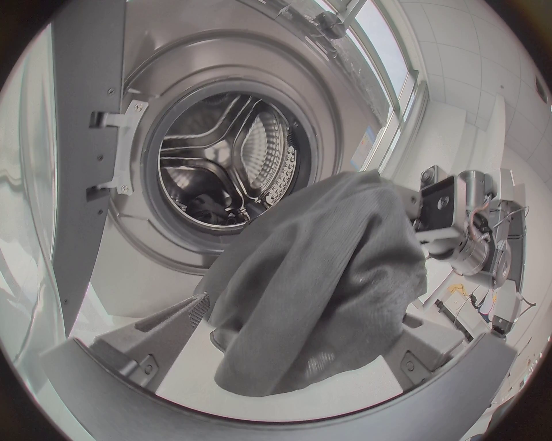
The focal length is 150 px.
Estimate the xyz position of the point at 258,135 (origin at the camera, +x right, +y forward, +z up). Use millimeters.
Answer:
(-62, 489, 301)

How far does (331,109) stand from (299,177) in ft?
0.537

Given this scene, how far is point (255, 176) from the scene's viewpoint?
57.8 centimetres

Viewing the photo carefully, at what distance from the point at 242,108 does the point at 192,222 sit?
0.389 meters

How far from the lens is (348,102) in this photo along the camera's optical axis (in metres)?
0.239

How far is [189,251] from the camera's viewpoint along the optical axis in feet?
0.881

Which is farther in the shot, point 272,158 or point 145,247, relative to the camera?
point 272,158

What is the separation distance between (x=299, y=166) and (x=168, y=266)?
1.162 ft

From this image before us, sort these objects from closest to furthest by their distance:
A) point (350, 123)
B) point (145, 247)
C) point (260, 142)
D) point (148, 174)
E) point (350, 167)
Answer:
point (148, 174)
point (145, 247)
point (350, 123)
point (350, 167)
point (260, 142)

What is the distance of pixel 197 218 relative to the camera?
336mm

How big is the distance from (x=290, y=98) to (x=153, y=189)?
0.833 feet

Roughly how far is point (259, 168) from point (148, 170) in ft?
1.441

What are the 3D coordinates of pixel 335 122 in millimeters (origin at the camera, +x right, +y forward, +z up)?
(124, 262, 202)

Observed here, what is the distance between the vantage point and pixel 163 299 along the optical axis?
0.288 meters

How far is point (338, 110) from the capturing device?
24.4cm

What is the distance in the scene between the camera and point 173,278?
0.271 meters

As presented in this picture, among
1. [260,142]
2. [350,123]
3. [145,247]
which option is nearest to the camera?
[145,247]

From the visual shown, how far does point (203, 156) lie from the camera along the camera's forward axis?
42.5 centimetres

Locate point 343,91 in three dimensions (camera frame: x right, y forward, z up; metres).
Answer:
(0.132, 0.220, 0.254)

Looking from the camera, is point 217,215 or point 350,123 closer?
point 350,123

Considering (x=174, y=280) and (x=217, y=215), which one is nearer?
(x=174, y=280)

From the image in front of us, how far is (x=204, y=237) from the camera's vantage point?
287 mm

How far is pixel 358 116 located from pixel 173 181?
56.3 cm
